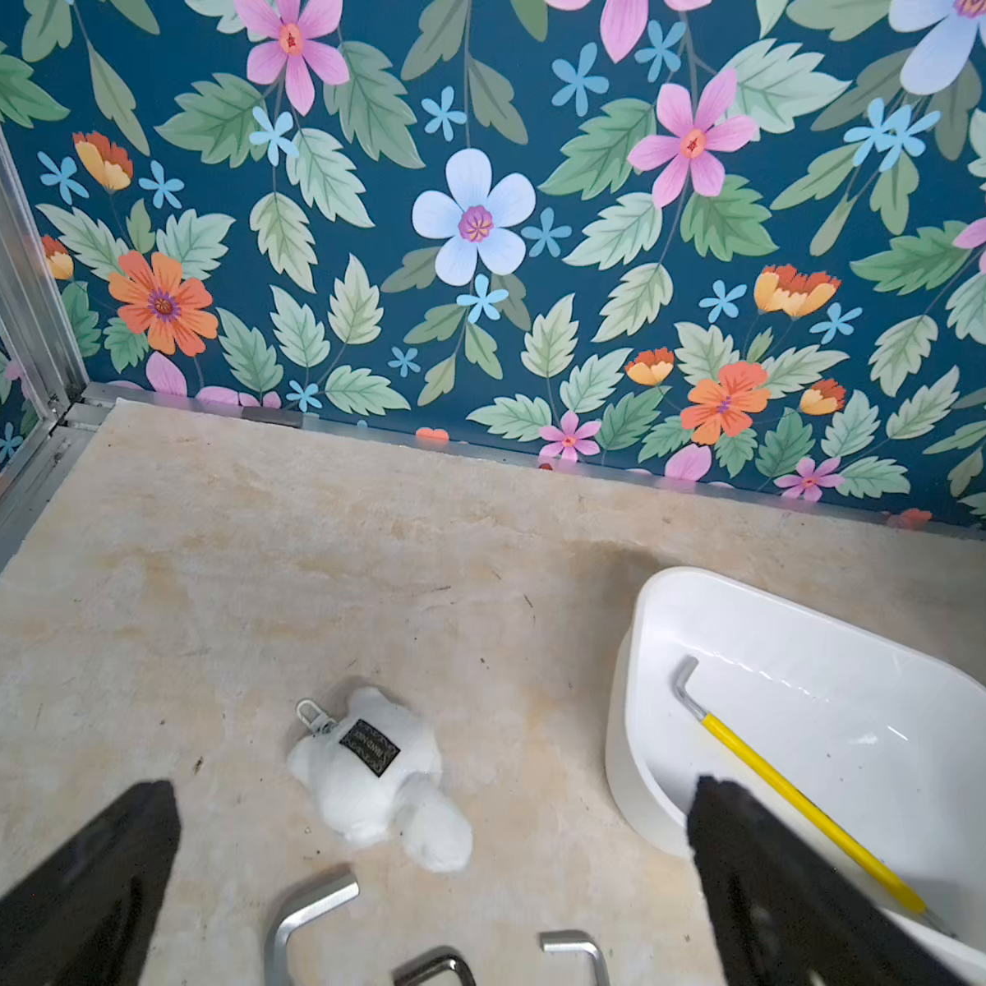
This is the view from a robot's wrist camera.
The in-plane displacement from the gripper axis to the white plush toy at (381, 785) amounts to 33 millimetres left and 163 millimetres down.
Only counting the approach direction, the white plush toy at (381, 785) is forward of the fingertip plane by 127 millimetres.
